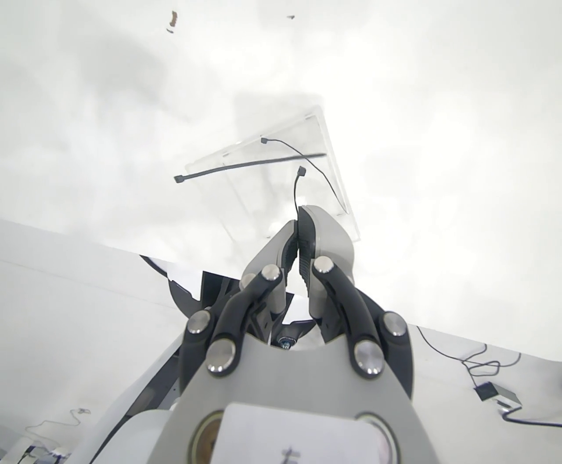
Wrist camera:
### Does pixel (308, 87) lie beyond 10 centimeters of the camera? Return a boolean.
true

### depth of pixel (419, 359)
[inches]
50.9 inches

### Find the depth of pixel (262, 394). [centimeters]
5.2 centimeters

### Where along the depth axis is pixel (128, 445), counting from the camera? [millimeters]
220 millimeters

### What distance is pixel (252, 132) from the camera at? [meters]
0.154 meters

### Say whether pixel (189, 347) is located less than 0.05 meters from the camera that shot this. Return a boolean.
false

